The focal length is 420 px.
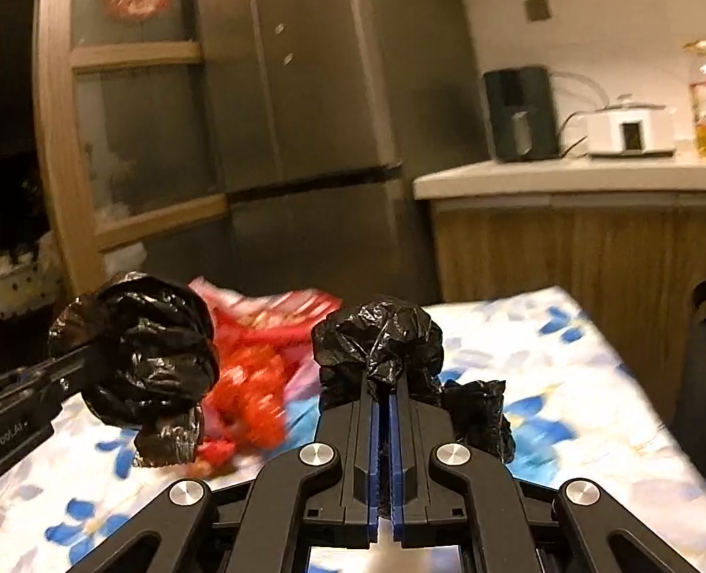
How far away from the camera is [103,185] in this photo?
1.152 metres

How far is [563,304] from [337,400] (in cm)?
50.9

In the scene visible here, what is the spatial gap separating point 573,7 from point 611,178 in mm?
801

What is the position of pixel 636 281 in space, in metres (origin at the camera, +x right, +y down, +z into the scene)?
(0.622, -0.005, 0.765)

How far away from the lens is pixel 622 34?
95.1 centimetres

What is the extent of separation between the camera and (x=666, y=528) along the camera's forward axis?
0.557 ft

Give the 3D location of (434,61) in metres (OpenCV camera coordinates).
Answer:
(0.235, -0.668, 1.089)

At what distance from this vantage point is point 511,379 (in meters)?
0.395

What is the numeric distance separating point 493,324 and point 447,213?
54.7 centimetres

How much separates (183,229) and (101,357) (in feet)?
4.356

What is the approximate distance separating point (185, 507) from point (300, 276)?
3.963 ft

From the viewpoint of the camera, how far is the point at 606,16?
0.961 meters

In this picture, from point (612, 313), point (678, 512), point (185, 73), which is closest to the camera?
point (678, 512)

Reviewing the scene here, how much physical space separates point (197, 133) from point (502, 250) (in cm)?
115.9

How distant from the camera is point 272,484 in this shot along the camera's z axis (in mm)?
73

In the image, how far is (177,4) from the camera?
1216mm

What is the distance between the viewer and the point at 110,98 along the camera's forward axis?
3.658 ft

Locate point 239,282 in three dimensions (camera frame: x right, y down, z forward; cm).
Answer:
(-43.3, -1.4, 154.2)

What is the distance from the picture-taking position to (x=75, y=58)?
958 mm

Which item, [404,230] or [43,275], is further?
[43,275]

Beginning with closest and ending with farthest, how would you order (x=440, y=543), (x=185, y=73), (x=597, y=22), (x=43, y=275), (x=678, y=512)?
(x=440, y=543) → (x=678, y=512) → (x=597, y=22) → (x=185, y=73) → (x=43, y=275)

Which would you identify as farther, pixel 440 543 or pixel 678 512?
pixel 678 512

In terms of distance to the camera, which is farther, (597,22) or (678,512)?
(597,22)
